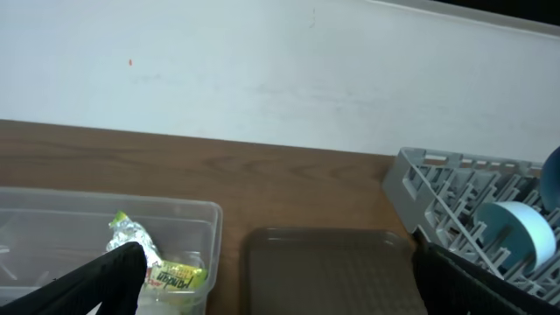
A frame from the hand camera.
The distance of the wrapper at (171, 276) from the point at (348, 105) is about 532 mm.
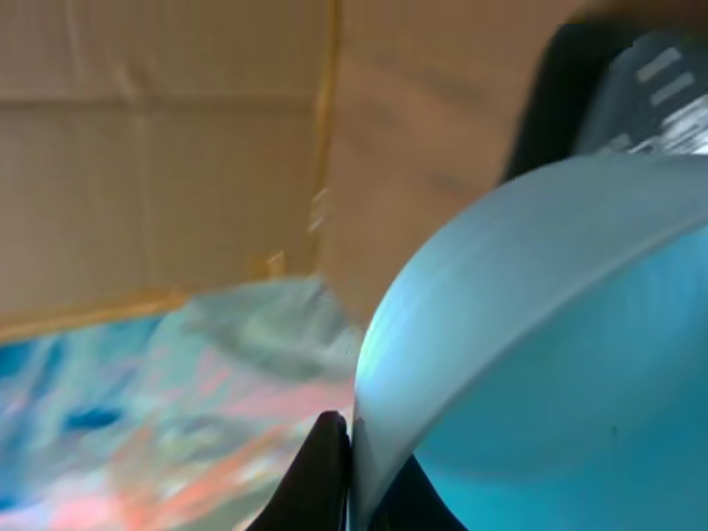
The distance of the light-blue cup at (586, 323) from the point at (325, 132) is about 414 mm.
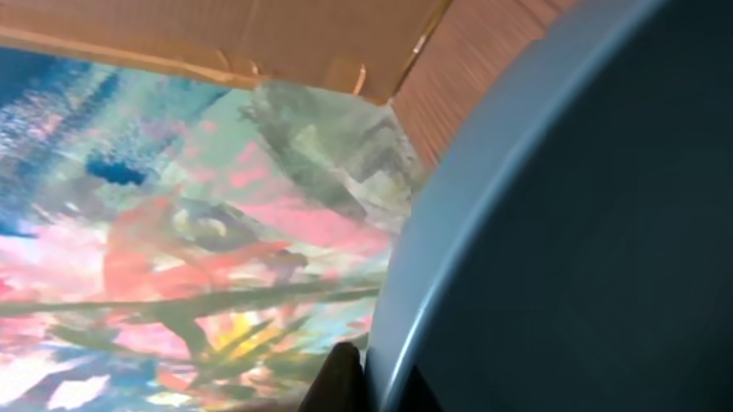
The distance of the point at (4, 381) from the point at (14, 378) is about 15 mm.
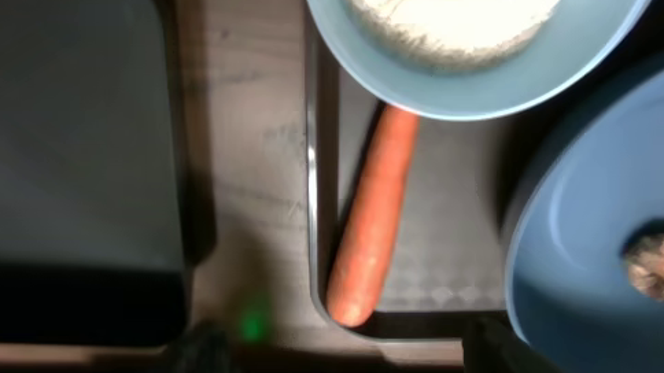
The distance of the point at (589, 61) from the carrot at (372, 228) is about 118 mm.
